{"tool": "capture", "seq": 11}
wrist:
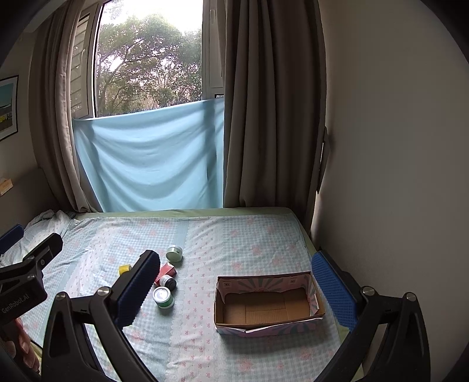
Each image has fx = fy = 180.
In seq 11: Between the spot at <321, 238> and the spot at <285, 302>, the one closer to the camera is the spot at <285, 302>.
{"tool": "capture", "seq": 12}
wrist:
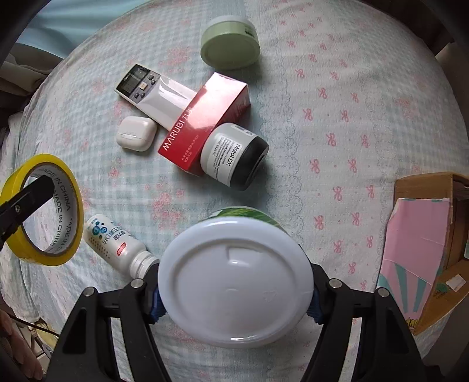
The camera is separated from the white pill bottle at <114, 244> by 18.8 cm.
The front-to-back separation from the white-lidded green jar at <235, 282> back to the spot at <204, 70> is 14.5 cm.
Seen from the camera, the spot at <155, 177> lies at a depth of 22.7 cm.
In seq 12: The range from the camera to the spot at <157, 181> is 22.7 cm.
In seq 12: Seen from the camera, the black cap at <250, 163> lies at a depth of 16.5 cm.
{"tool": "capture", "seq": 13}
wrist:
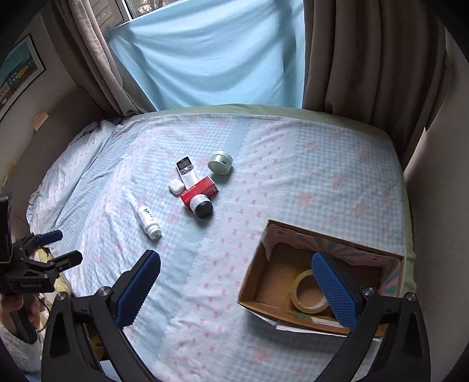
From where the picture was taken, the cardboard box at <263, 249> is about 35.2 cm away.
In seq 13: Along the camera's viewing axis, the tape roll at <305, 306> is 32.7 cm out.
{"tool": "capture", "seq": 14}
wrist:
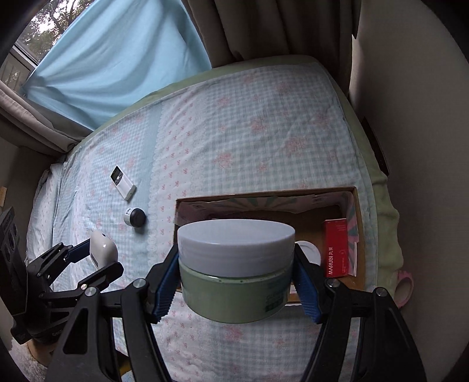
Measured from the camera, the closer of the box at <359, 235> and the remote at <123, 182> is the box.
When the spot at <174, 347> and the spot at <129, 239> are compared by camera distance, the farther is the spot at <129, 239>.
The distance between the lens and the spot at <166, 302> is 7.3 cm.
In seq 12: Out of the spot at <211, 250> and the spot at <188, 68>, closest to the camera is the spot at <211, 250>.
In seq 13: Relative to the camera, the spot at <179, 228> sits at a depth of 49.9 cm.
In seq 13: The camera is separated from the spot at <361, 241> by 35.9 cm.
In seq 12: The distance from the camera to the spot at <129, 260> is 19.1 cm.
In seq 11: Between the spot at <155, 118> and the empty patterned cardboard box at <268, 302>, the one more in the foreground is the empty patterned cardboard box at <268, 302>.
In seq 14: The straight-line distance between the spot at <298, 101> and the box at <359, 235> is 37.2 cm.
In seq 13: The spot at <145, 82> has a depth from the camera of 97.1 cm.
